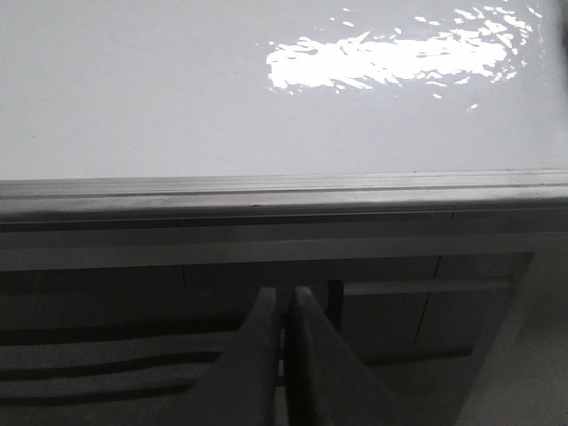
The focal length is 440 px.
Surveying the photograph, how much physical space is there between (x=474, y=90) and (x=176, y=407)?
253 millimetres

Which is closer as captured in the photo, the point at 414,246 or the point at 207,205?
the point at 207,205

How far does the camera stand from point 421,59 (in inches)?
10.30

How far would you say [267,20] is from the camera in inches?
10.17

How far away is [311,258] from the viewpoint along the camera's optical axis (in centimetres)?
30.7

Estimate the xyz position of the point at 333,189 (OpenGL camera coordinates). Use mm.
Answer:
(27, 3, -241)

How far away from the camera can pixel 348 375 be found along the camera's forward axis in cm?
7.4

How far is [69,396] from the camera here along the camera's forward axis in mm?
374

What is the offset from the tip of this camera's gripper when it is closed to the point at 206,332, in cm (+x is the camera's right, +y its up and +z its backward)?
(-6.2, -7.6, -23.2)

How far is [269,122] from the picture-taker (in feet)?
0.816

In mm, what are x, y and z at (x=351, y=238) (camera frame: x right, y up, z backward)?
(42, -27, -277)

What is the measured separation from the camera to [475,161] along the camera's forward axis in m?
0.253

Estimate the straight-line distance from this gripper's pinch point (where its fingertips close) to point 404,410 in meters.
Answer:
0.054

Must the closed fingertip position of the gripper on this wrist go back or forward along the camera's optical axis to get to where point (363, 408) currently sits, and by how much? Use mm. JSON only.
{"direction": "back", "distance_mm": 51}

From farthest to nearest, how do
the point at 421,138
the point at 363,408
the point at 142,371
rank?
the point at 142,371 → the point at 421,138 → the point at 363,408

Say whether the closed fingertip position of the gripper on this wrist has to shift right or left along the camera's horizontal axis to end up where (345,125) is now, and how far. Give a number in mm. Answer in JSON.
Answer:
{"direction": "right", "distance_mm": 36}

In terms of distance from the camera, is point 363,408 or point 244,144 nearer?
point 363,408

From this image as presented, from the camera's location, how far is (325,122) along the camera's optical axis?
0.824 ft

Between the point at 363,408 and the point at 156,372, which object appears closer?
the point at 363,408

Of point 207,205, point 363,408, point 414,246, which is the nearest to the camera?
point 363,408

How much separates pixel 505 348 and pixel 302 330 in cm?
39.1

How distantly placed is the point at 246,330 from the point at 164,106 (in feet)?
0.606

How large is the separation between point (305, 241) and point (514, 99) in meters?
0.150

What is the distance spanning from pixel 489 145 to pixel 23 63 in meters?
0.266

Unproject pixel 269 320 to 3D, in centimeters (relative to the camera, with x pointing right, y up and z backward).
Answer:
(-0.3, -2.6, -9.2)

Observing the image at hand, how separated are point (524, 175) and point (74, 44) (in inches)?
10.38

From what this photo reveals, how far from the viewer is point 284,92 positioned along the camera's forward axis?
25.2cm
